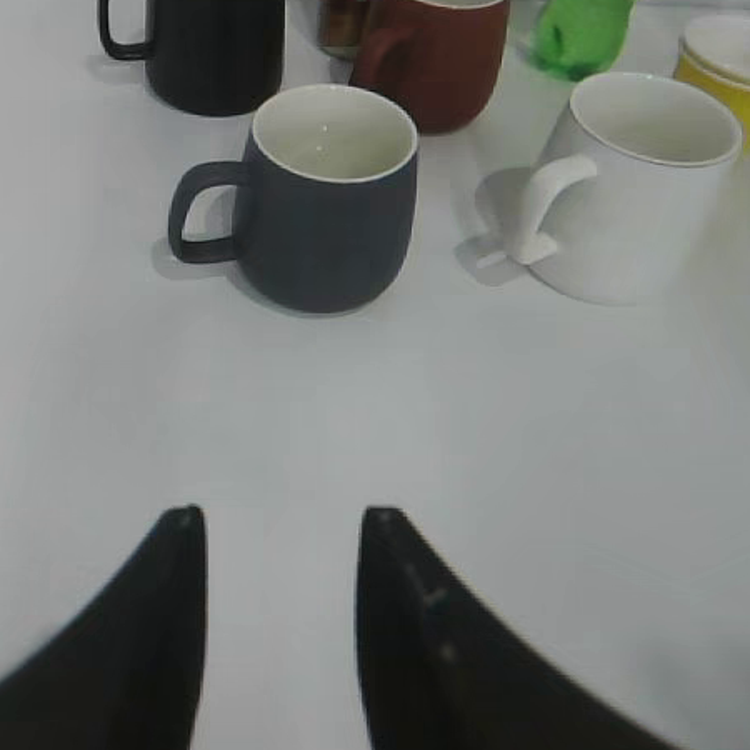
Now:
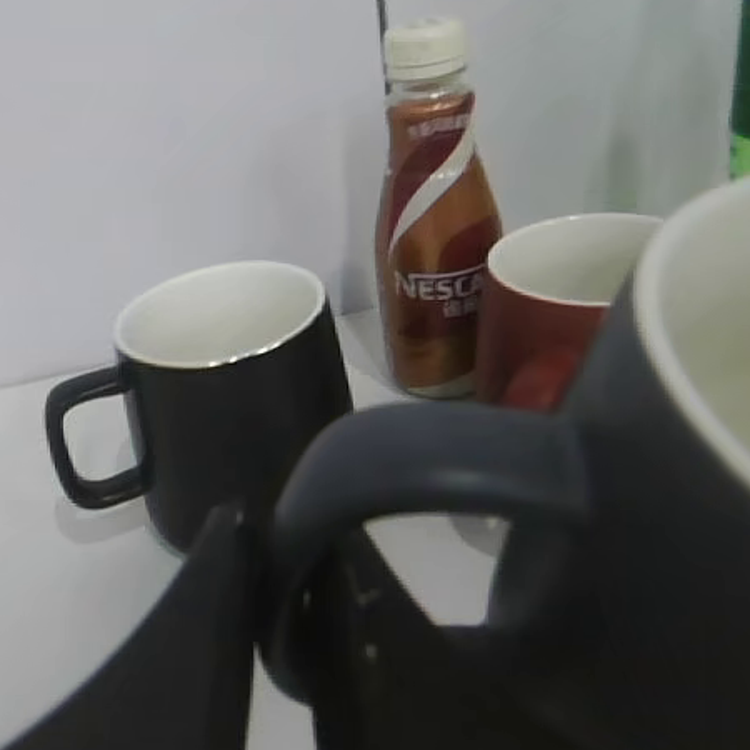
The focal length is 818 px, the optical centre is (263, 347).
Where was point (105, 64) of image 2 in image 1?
out of view
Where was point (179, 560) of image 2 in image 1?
[161, 106]
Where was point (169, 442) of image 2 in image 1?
[171, 26]
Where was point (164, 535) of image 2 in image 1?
[154, 89]
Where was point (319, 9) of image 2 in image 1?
out of view
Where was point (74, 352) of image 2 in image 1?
out of view
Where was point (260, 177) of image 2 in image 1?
out of view
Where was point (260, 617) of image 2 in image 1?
on the gripper
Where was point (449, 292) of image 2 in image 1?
out of view
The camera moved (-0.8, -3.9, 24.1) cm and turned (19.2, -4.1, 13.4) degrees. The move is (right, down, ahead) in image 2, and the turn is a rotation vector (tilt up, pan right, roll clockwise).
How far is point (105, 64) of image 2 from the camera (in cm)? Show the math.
Match in image 1: out of view, so can't triangulate
Depth ≈ 39.0 cm
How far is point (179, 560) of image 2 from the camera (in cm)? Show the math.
Match in image 1: (161, 106)
Lens distortion: small
With the camera's turn undone = (161, 106) rotated by (-19.2, 4.1, -13.4) degrees = (203, 407)
Disparity in y = 407 - 560 = -153 px
Pixels from centre = 407 - 347 = 60 px
Depth = (focal length * move down - pixels from centre * move ahead) / disparity = (818 * (-3.9) - 60 * 24.1) / (-153) = (-3190.2 - 1446) / (-153) = -4636.2 / (-153) = 30.3 cm
